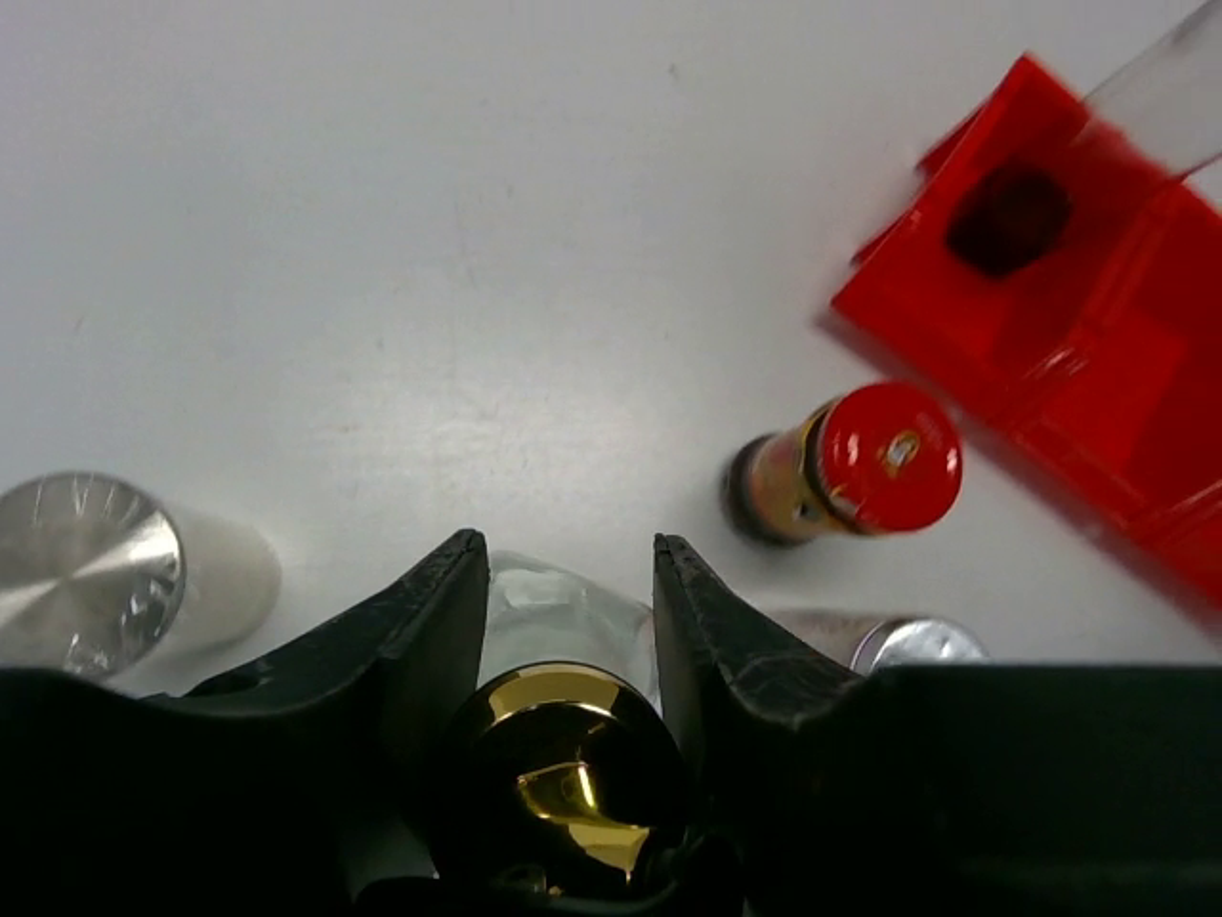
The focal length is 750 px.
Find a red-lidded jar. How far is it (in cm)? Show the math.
Pixel: (871, 467)
Opposite edges: (834, 399), (849, 532)
Apparent size = √((849 - 834)² + (532 - 399)²) = 134 px
Actual size ≈ 5.7 cm
Depth = focal length × actual size / apparent size = 750 × 5.7 / 134 = 31.9 cm
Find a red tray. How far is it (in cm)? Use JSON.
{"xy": [1083, 354], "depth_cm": 41.3}
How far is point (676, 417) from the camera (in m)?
0.443
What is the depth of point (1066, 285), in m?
0.449
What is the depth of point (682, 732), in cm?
9.9
